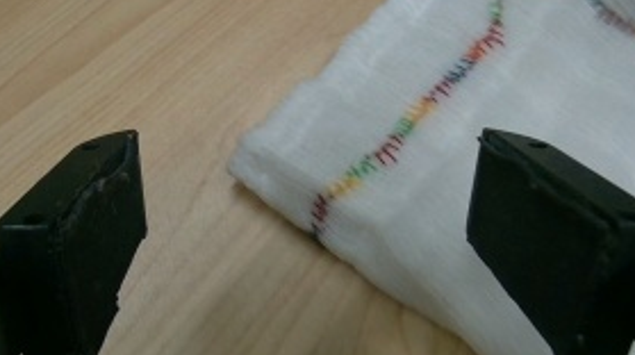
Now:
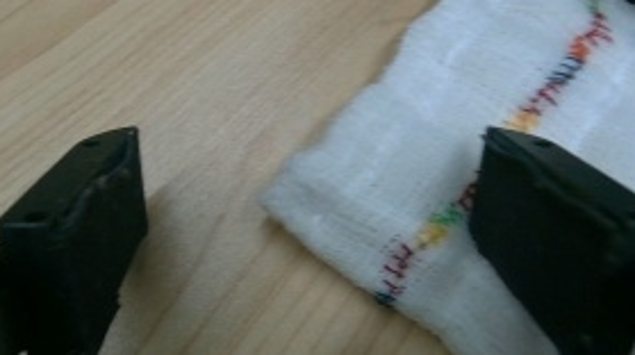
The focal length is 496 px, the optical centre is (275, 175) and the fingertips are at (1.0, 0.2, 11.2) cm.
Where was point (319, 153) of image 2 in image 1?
[263, 128]
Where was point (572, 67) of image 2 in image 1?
[464, 67]
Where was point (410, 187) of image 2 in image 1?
[328, 147]
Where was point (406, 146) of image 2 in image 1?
[327, 119]
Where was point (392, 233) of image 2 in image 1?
[311, 185]
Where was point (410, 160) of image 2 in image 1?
[329, 128]
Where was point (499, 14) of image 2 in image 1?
[414, 27]
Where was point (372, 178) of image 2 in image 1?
[299, 142]
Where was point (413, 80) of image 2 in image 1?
[342, 76]
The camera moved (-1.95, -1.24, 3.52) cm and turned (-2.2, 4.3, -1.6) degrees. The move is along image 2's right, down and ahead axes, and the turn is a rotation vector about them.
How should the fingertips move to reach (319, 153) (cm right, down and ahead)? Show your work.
Same point in image 1: (263, 128)
Lens distortion: small
With the camera's turn undone = (263, 128) rotated by (2.2, -4.3, 1.6) degrees = (227, 108)
Parallax in x = 227 - 319 = -92 px
Pixels from centre = 227 - 275 = -48 px
Depth = (focal length * move right - pixels from centre * move ahead) / parallax = (496 * (-1.95) - (-48) * 3.52) / (-92) = (-967.2 - (-168.96)) / (-92) = -798.24 / (-92) = 8.7 cm
Right of the camera = (x - centre x) * depth / focal length = (319 - 275) * 8.7 / 496 = 0.8 cm
Down from the camera = (y - centre y) * depth / focal length = (153 - 175) * 8.7 / 496 = -0.4 cm
Offset = (right, down, depth) - fingertips = (0.8, -0.4, 8.7) - (1.0, 0.2, 11.2) = (-0.2, -0.6, -2.5) cm
Between the fingers? maybe
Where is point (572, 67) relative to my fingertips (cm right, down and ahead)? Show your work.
Same point in image 1: (464, 67)
Lens distortion: small
With the camera's turn undone = (464, 67) rotated by (2.2, -4.3, 1.6) degrees = (427, 55)
Parallax in x = 427 - 572 = -145 px
Pixels from centre = 427 - 275 = 152 px
Depth = (focal length * move right - pixels from centre * move ahead) / parallax = (496 * (-1.95) - 152 * 3.52) / (-145) = (-967.2 - 535.04) / (-145) = -1502.24 / (-145) = 10.4 cm
Right of the camera = (x - centre x) * depth / focal length = (572 - 275) * 10.4 / 496 = 6.2 cm
Down from the camera = (y - centre y) * depth / focal length = (67 - 175) * 10.4 / 496 = -2.3 cm
Offset = (right, down, depth) - fingertips = (6.2, -2.3, 10.4) - (1.0, 0.2, 11.2) = (5.2, -2.5, -0.8) cm
Between the fingers? no
